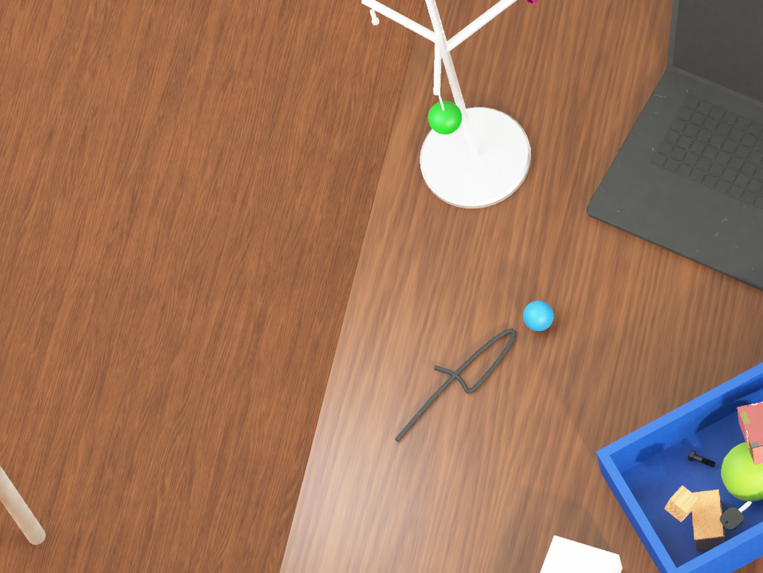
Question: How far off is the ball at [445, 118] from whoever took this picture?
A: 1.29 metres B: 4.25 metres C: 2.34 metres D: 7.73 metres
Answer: B

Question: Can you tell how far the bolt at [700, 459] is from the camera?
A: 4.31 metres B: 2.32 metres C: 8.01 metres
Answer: A

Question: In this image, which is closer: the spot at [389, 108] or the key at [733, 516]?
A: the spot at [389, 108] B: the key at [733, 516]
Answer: B

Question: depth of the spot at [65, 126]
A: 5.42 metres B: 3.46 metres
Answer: A

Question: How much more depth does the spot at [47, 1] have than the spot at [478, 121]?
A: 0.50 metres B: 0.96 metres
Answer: B

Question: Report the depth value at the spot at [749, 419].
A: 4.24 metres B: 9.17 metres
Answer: A

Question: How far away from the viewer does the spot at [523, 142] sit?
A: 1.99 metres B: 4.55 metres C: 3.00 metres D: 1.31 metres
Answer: B

